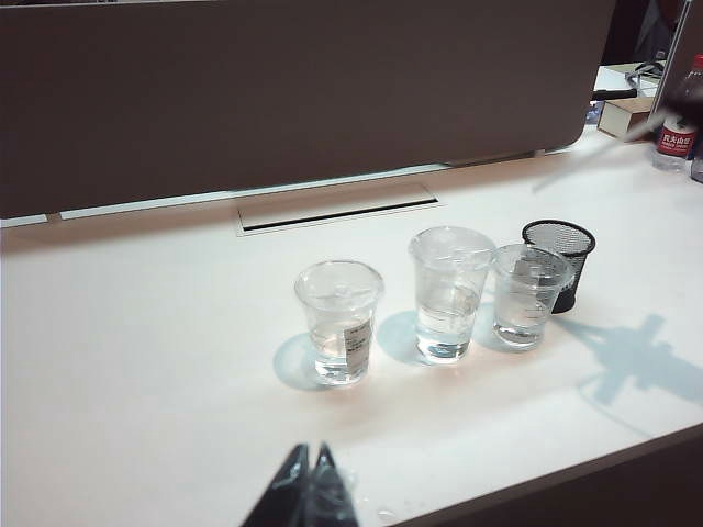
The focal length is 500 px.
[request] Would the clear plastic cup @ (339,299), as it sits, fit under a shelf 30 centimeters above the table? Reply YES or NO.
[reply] YES
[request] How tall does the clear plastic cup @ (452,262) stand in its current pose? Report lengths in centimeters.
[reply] 14.8
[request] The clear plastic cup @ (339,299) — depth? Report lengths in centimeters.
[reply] 51.5
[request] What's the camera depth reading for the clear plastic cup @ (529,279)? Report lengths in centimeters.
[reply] 56.9
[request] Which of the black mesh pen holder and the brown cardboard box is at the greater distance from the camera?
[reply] brown cardboard box
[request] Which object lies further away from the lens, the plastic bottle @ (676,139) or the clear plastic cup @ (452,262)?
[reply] plastic bottle
